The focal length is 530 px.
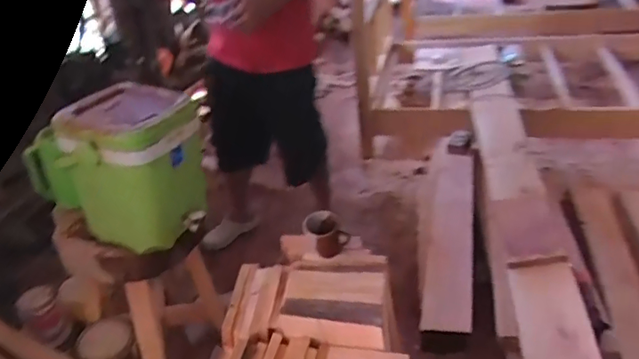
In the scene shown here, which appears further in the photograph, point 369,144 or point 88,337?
point 369,144

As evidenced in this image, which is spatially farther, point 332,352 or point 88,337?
point 88,337

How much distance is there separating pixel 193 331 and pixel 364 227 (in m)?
0.800

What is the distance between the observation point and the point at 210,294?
1.831m

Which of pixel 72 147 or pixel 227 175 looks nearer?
pixel 72 147

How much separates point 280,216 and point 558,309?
4.221ft

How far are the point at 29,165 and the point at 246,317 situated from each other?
0.755 metres

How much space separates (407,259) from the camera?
2049 millimetres

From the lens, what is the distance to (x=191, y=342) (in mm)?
1742

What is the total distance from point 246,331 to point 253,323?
0.021 metres

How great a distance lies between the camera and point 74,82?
2.189 m

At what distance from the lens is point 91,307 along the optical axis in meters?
1.665

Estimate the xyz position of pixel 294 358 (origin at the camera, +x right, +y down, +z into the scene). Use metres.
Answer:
(-0.046, 0.322, 0.946)

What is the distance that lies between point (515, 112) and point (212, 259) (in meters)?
1.463

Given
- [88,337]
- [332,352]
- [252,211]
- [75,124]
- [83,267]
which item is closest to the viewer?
[332,352]

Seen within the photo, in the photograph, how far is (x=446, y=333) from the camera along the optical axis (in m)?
1.510

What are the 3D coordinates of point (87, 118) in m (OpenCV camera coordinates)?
(-0.523, -0.137, 1.187)

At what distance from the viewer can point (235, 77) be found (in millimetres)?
1849

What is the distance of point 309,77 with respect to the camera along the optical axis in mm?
1665

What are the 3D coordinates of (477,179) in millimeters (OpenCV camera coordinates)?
(510, -1, 1700)

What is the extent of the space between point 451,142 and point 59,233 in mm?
1555

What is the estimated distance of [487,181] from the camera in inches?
66.93

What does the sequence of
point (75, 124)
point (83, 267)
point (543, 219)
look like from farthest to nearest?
1. point (543, 219)
2. point (83, 267)
3. point (75, 124)
